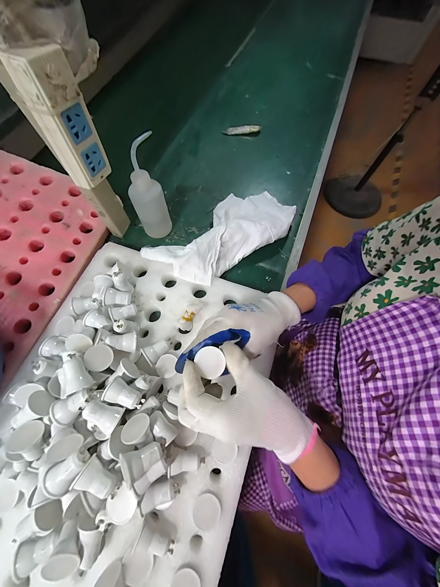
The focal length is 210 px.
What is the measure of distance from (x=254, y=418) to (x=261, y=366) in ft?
0.46

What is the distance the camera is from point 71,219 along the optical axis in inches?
16.61

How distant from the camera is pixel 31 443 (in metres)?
0.24

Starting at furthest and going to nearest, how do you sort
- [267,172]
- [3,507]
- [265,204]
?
[267,172] > [265,204] > [3,507]

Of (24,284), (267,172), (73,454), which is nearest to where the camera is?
(73,454)

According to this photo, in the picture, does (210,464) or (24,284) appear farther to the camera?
(24,284)

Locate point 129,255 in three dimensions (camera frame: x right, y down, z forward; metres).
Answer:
(-0.176, -0.073, 0.402)

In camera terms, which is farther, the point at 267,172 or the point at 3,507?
the point at 267,172

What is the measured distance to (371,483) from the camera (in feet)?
0.68

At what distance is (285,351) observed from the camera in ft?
1.37

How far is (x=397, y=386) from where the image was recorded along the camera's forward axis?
20.4cm

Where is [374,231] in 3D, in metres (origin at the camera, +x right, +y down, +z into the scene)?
(0.232, -0.093, 0.311)

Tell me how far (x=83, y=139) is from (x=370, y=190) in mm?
1842

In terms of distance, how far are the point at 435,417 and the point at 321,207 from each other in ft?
4.79

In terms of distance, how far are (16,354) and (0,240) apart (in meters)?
0.22

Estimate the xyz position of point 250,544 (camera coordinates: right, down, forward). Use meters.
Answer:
(0.107, 0.887, 0.735)

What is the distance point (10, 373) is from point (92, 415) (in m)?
0.20

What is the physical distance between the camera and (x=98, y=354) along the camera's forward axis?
285mm

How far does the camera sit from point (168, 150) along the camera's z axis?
57.6cm

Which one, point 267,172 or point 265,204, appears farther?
point 267,172

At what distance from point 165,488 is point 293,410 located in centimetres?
18.9

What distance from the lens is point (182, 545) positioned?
0.25 m

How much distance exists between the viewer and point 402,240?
26.3 cm
